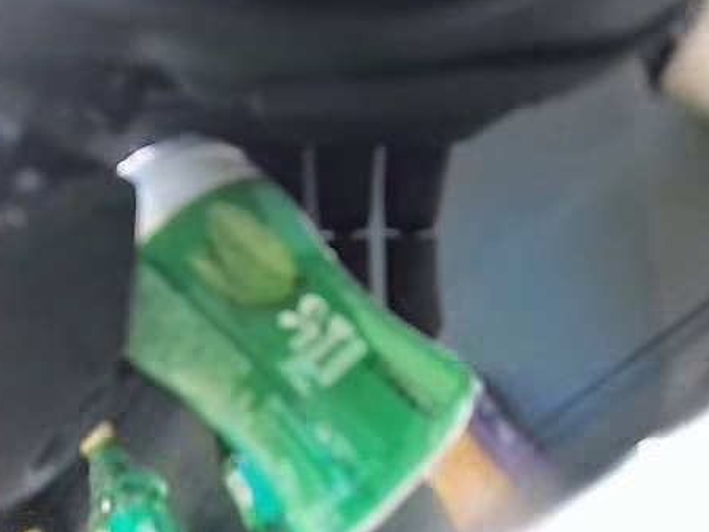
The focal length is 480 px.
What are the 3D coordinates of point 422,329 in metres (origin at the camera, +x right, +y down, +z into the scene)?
(0.018, 0.016, 0.126)

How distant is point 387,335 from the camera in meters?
0.101

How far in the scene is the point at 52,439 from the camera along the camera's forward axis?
0.287ft

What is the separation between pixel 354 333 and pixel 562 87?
2.29 inches

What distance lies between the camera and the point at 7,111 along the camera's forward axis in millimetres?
69

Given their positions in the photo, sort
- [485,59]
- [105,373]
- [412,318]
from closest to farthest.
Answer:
[485,59] < [105,373] < [412,318]

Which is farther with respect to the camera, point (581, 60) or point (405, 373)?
point (405, 373)

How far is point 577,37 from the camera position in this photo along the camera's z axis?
0.062m

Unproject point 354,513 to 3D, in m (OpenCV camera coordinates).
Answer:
(0.000, 0.046, 0.091)

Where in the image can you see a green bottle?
[286, 348]

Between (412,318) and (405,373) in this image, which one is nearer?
(405,373)

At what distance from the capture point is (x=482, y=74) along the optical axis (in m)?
0.066

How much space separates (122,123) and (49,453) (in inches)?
2.51

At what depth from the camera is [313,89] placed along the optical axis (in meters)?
0.062

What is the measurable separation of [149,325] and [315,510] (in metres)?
0.049

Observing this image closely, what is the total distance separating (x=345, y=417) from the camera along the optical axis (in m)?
0.096

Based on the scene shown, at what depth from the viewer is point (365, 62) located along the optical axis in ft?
0.198
